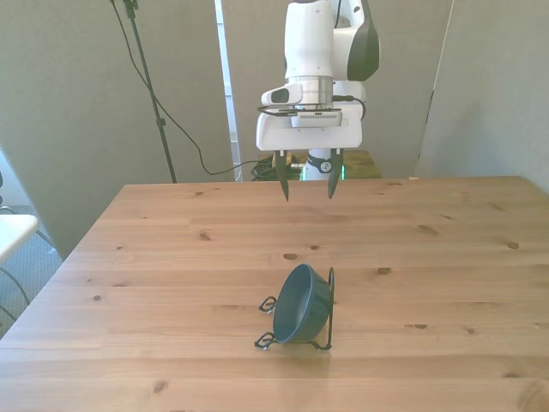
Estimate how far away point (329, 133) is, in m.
0.624
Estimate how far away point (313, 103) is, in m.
0.583
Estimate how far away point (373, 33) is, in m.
0.621
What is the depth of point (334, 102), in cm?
62.6
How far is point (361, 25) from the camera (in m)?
0.641
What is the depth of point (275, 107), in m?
0.594
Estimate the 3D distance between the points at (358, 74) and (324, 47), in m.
0.111
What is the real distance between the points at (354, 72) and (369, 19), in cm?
11.3
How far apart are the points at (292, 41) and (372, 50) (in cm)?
15.8
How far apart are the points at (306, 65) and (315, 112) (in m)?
0.078
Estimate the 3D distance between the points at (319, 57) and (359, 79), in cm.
12.8
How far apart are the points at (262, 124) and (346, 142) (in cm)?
15.9
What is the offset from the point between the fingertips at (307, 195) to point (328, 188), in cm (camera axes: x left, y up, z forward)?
-4.1, 1.3, -0.7
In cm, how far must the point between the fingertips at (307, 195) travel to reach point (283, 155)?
9.4
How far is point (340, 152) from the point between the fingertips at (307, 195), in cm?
10.3
